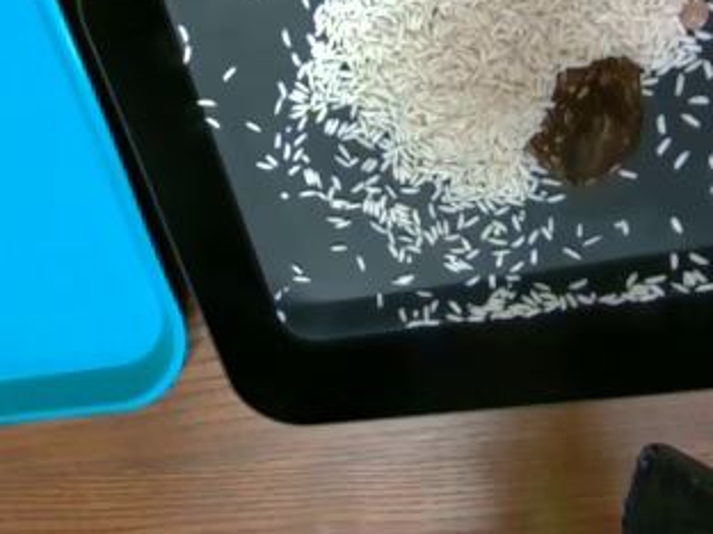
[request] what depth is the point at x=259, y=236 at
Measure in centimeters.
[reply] 29.0 cm
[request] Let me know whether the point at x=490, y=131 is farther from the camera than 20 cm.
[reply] yes
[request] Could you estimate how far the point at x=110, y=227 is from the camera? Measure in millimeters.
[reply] 296 mm
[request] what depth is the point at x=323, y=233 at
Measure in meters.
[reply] 0.285 m
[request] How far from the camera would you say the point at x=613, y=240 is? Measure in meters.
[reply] 0.272 m
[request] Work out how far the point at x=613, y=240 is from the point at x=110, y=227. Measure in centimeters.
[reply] 19.2 cm
